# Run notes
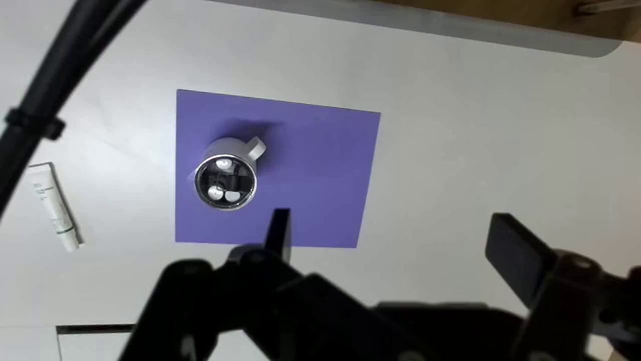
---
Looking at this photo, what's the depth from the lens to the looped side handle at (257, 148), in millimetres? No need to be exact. 520 millimeters.
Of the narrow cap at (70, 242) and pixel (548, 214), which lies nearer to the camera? The narrow cap at (70, 242).
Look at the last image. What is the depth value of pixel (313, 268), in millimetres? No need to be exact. 705 millimeters.
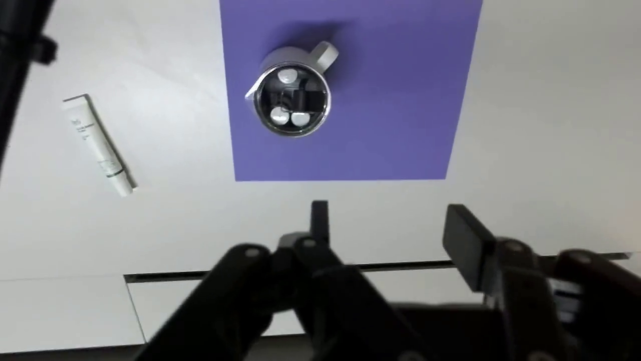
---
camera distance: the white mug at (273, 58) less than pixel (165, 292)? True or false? True.
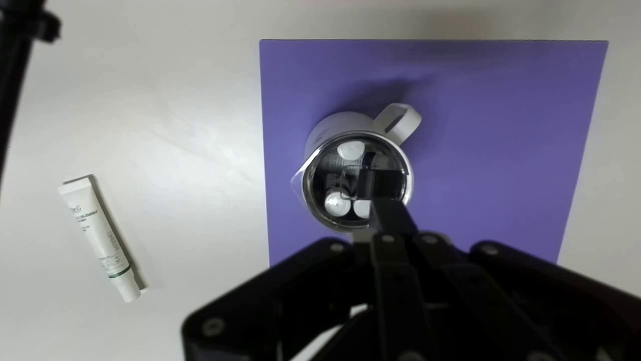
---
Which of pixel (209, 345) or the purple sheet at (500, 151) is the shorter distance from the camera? Pixel (209, 345).
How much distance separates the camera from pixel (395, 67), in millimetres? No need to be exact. 345 millimeters.
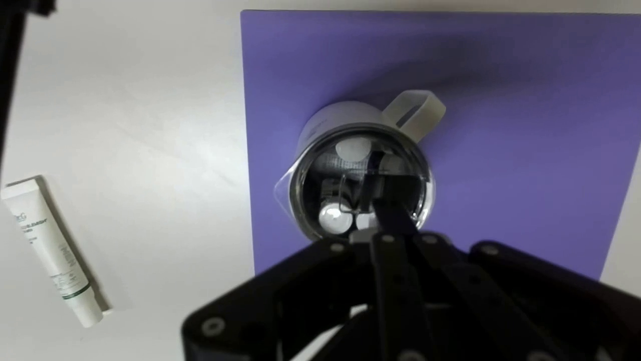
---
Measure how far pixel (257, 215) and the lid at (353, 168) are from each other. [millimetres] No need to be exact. 129 millimeters.
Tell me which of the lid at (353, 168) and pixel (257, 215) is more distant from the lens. Pixel (257, 215).
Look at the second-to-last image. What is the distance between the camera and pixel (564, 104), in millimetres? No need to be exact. 360 millimeters.
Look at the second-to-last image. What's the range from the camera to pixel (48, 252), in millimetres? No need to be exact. 402 millimeters.
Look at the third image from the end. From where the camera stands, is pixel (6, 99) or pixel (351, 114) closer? Pixel (6, 99).
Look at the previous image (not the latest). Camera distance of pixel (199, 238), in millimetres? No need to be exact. 403 millimeters.
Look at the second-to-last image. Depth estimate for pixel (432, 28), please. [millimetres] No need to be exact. 335 millimeters.
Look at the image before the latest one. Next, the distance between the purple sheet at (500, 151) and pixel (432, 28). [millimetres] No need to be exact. 141 millimeters.
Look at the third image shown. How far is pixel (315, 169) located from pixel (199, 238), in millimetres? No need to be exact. 188 millimeters.
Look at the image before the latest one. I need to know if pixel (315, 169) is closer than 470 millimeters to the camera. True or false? True.
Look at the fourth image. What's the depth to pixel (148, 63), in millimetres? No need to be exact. 281 millimeters.
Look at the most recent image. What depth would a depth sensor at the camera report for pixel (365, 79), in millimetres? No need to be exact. 286 millimeters.
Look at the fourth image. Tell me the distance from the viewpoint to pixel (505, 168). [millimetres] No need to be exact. 312 millimeters.
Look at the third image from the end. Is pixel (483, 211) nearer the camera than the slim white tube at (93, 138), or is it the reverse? The slim white tube at (93, 138).
